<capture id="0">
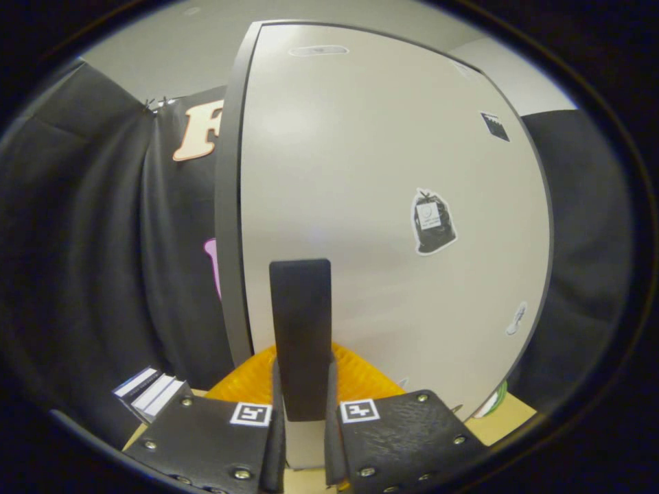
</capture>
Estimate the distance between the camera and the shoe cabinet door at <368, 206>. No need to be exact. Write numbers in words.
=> fifteen centimetres
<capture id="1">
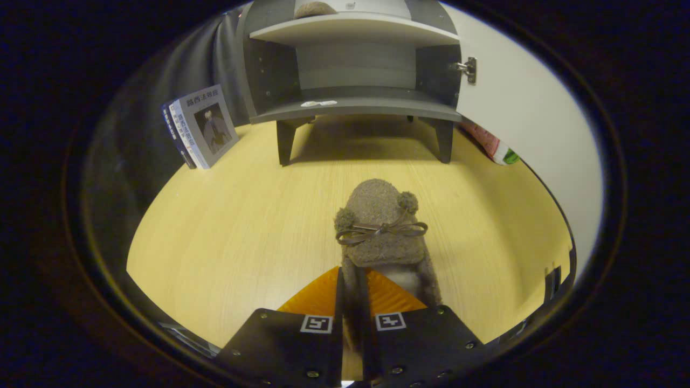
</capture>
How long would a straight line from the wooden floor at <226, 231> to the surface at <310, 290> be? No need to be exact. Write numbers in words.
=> nineteen centimetres
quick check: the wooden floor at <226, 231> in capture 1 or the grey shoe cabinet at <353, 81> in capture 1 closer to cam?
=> the wooden floor
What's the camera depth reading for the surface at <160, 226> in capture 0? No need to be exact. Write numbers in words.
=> fifty-eight centimetres
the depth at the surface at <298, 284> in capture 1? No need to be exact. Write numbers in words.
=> seventeen centimetres
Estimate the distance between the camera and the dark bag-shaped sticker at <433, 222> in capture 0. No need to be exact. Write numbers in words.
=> fifteen centimetres
